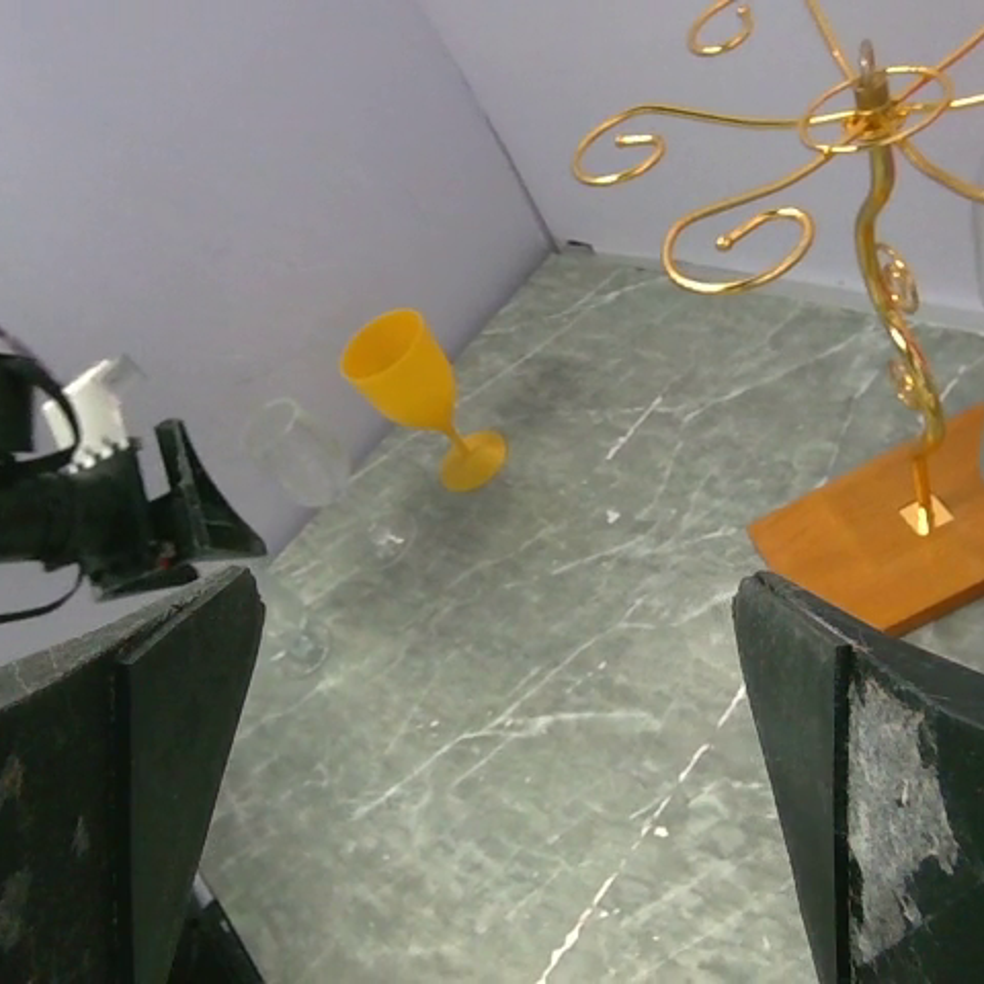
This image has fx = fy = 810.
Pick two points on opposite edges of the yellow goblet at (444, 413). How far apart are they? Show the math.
True size ≈ 18.5 cm
Opposite edges: (364, 326), (497, 471)
Size in pixels = √((497 − 364)² + (471 − 326)²) = 197 px
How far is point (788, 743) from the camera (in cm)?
12.4
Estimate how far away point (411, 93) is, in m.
0.820
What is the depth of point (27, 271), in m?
0.650
